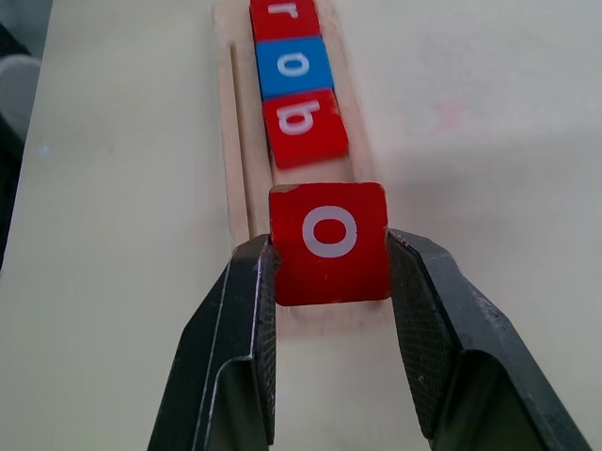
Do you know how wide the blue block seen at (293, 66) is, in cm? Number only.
3.2
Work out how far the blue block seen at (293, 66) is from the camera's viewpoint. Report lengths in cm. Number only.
16.7
